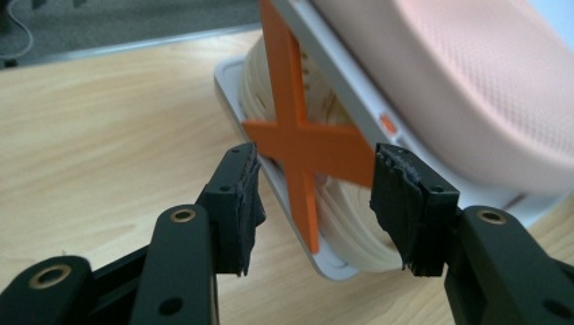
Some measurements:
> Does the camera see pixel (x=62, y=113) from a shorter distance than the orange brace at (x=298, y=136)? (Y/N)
N
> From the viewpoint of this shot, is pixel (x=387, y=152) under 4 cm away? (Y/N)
N
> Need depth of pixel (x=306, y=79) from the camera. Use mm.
Roughly 171 mm
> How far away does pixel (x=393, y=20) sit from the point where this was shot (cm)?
Roughly 11.7 cm
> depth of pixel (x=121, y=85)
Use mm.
Roughly 302 mm
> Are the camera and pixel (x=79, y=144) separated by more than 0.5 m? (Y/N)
N
